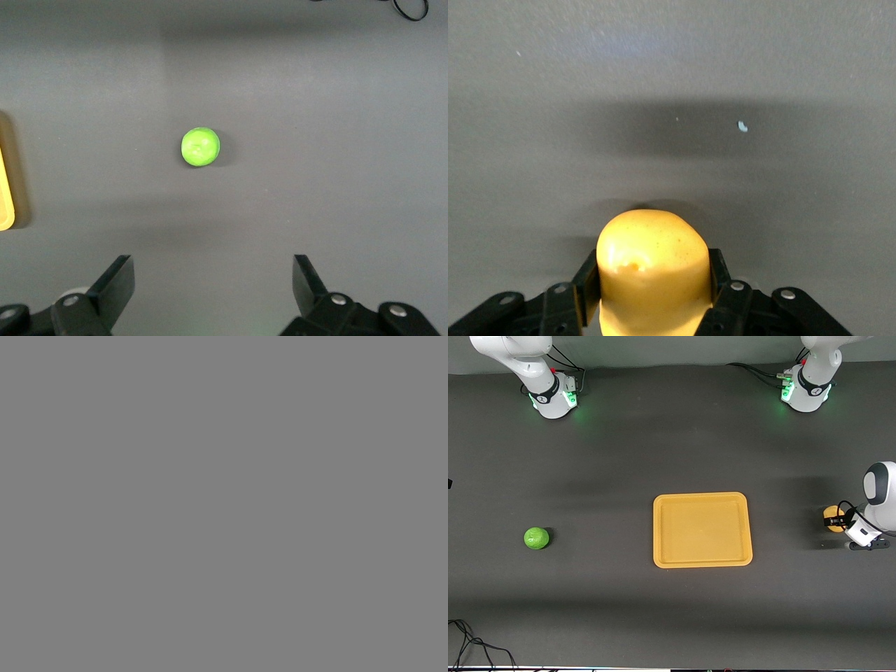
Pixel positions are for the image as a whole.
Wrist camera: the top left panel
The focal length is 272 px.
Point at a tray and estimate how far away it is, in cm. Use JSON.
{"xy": [6, 199], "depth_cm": 57.2}
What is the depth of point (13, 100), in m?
0.56
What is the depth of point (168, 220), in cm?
60.3
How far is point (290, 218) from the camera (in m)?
0.60
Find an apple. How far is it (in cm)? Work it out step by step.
Pixel: (201, 146)
Endpoints: (180, 147), (220, 147)
Size in pixels = 220 - 180 = 40 px
Physical size: about 7.5 cm
Depth = focal length * physical size / size in pixels = 272 * 7.5 / 40 = 51.0 cm
